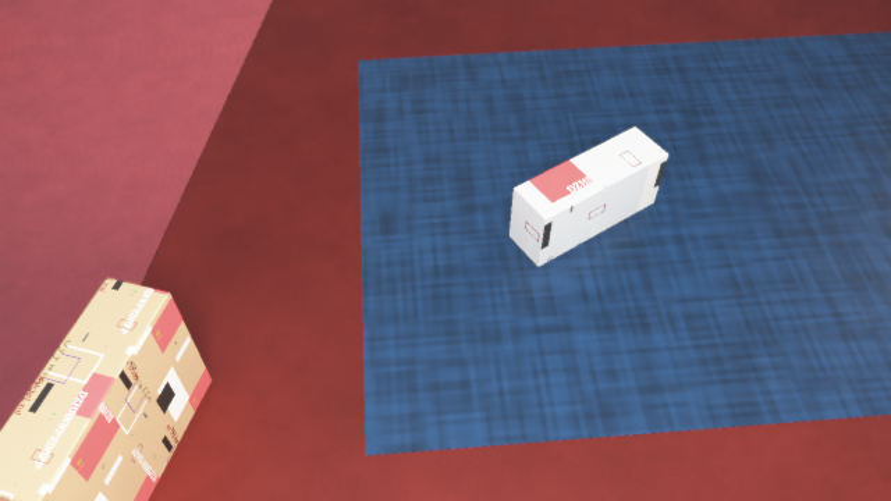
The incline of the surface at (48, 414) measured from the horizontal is 0°.
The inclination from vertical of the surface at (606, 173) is 90°.
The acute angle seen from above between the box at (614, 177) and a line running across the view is 34°.
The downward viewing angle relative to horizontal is 51°.
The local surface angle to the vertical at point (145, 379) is 0°.
